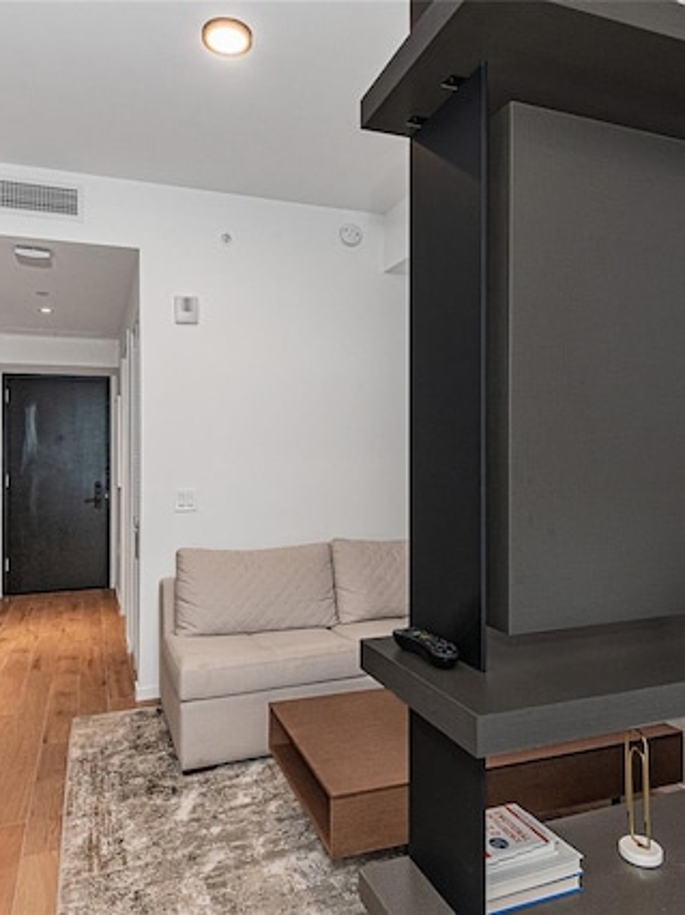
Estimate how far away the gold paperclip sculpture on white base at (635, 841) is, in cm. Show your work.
Opposite edges: (626, 735), (645, 870)
Actual span parallel to the image plane ≈ 21.2 cm
Span in pixels = √((645 - 626)² + (870 - 735)²) = 136 px
Focal length ≈ 690 px
Depth = focal length × actual span / span in pixels = 690 × 21.2 / 136 = 107.6 cm
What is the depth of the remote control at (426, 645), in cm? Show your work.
Opposite edges: (395, 629), (457, 663)
Actual span parallel to the image plane ≈ 9.5 cm
Span in pixels = √((457 - 395)² + (663 - 629)²) = 71 px
Depth = focal length × actual span / span in pixels = 690 × 9.5 / 71 = 92.3 cm
